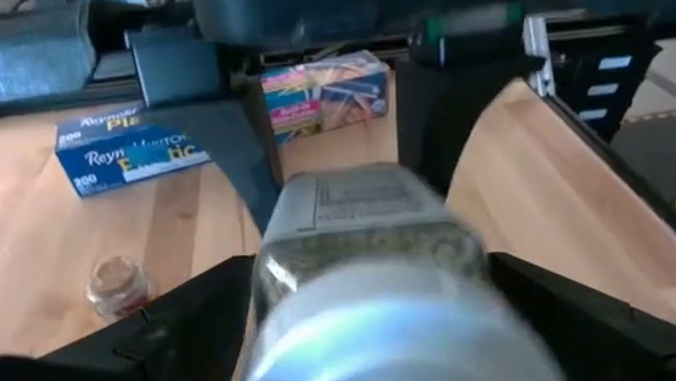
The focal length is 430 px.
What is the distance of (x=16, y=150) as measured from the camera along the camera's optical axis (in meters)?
0.484

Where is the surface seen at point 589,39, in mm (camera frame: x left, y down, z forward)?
(-351, -210, 614)

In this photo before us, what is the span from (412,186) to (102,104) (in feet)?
1.849

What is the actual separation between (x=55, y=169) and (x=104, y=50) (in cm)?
43.4

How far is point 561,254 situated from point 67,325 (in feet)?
1.282

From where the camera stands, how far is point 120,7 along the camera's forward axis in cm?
11.3

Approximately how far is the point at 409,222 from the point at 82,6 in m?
0.089

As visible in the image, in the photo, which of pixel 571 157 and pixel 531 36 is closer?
pixel 571 157

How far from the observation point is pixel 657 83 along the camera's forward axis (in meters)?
2.015

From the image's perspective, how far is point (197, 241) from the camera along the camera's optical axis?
14.75 inches

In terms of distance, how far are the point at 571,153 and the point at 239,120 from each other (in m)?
0.430

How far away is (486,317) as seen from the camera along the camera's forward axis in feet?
0.185

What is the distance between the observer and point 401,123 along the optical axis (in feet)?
0.506

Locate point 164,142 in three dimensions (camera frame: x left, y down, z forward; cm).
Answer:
(17.1, -4.7, 42.0)

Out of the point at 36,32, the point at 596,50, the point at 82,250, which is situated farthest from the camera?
the point at 596,50

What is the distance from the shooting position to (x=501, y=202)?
402 millimetres

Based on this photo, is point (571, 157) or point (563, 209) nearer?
point (563, 209)

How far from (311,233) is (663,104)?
2309 mm

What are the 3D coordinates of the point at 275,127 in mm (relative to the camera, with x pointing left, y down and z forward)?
(67, -67, 463)

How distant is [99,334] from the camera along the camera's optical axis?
63 millimetres

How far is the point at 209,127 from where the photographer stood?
0.115 meters

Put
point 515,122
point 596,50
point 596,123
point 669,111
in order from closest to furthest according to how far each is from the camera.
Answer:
1. point 515,122
2. point 596,50
3. point 596,123
4. point 669,111

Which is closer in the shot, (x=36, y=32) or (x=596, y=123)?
(x=36, y=32)
